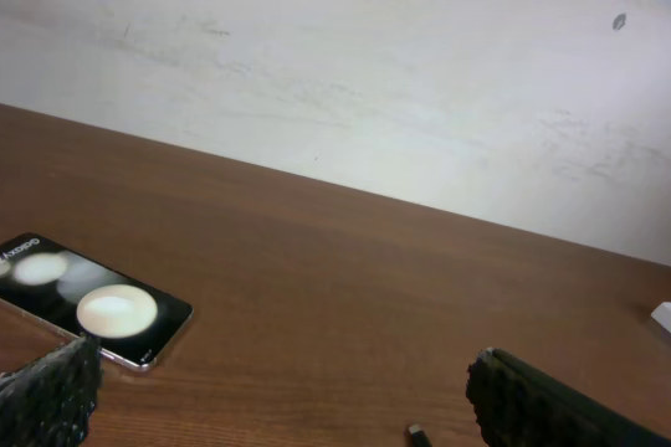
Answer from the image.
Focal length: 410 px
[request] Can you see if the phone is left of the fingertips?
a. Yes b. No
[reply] a. Yes
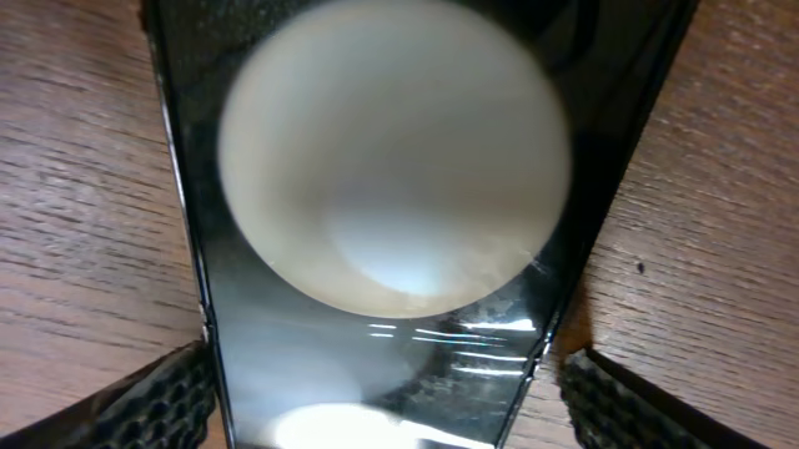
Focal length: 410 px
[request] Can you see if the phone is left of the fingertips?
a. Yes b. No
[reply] a. Yes
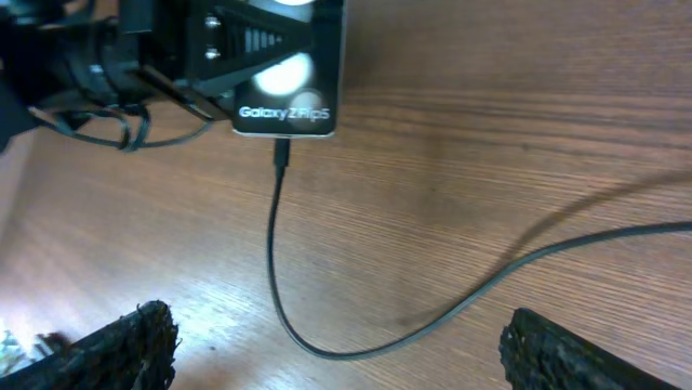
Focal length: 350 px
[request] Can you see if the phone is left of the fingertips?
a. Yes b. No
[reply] a. Yes
